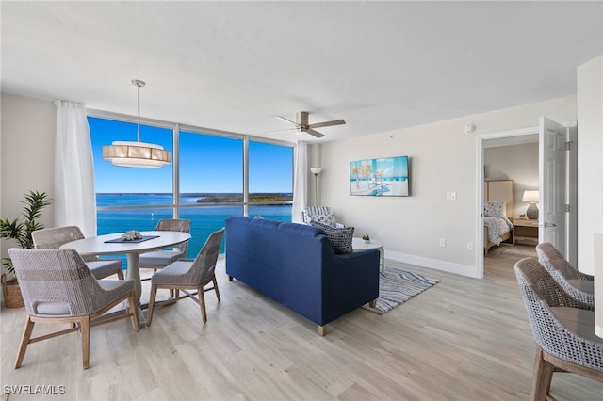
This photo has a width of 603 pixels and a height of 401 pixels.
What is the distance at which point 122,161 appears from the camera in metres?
2.40

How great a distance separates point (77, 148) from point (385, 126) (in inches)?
177

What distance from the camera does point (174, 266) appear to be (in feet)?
8.57

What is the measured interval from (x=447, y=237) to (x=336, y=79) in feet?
10.1

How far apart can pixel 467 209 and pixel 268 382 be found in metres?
3.65

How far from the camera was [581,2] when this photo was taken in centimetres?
156

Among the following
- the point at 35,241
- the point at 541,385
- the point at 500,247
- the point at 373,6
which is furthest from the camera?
the point at 500,247

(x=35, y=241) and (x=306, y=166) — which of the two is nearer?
(x=35, y=241)

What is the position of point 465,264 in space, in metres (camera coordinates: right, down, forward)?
(2.49, 0.96, 3.97)

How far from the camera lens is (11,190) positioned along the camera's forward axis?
303 centimetres

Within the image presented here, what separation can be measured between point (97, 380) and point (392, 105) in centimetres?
391

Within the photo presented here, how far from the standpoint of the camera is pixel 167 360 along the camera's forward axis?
76.5 inches

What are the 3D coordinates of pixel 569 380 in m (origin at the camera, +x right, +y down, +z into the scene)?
(1.77, 1.19, 1.73)

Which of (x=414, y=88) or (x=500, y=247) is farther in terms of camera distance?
(x=500, y=247)

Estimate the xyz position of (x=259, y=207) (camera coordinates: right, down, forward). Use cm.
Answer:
(-87, 15, 546)

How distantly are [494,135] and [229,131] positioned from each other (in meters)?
4.21

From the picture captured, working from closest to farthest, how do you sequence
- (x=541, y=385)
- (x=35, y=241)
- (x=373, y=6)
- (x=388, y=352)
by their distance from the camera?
(x=541, y=385) < (x=373, y=6) < (x=388, y=352) < (x=35, y=241)

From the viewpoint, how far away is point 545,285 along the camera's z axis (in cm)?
155

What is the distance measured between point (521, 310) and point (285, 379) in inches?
103

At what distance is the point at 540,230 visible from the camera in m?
2.62

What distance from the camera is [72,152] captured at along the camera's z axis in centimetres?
331

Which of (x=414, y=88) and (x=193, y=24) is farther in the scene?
(x=414, y=88)

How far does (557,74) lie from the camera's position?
2516 mm
